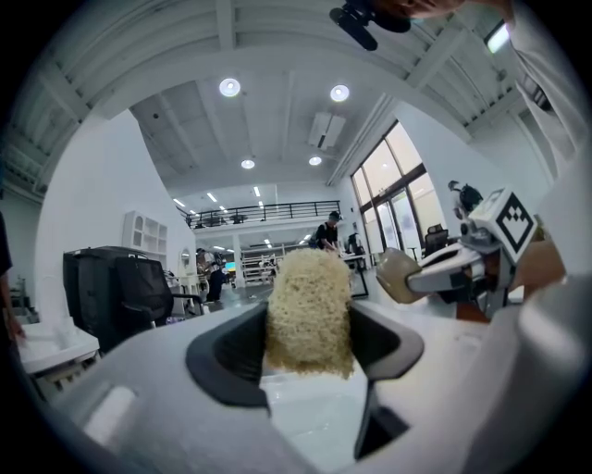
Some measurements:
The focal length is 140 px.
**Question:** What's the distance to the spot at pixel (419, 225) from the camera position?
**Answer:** Roughly 3358 mm.

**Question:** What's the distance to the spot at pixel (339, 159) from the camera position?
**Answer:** Roughly 5967 mm.

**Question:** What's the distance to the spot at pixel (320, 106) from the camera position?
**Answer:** Roughly 3878 mm.

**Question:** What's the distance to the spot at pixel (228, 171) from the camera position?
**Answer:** Roughly 6074 mm.

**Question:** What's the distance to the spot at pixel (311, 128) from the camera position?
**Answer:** Roughly 4821 mm.

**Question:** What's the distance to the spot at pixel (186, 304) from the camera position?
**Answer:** Roughly 2512 mm.

